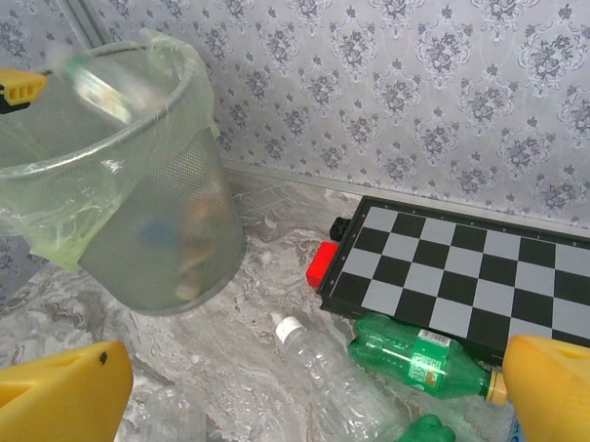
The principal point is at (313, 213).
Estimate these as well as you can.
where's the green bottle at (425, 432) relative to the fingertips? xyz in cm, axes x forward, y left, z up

(24.4, -9.9, -16.1)

